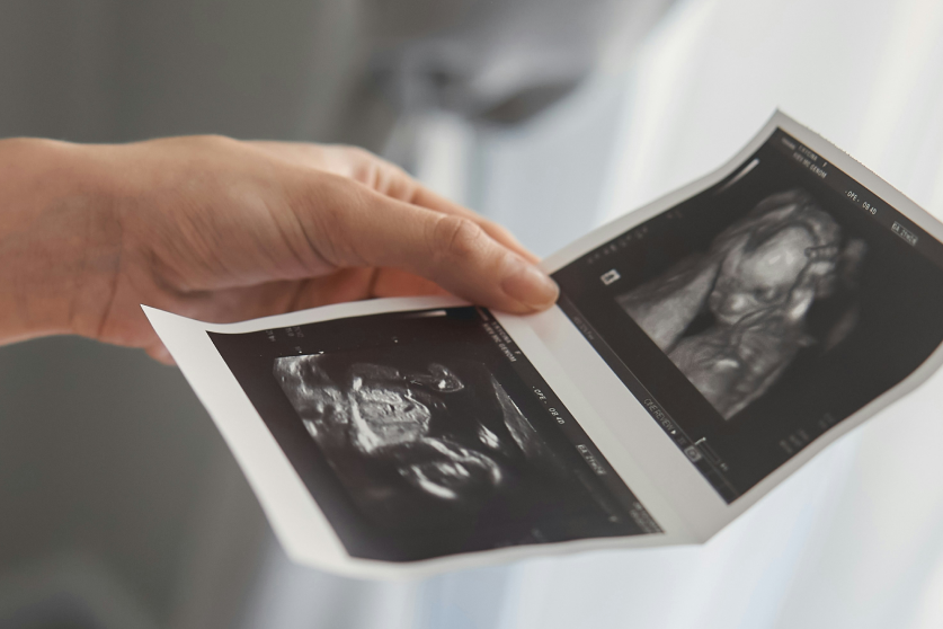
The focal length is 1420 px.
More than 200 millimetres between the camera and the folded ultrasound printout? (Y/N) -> Y
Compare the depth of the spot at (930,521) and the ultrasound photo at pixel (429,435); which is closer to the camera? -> the ultrasound photo at pixel (429,435)
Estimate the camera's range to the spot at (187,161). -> 355 millimetres
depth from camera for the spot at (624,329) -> 329 millimetres
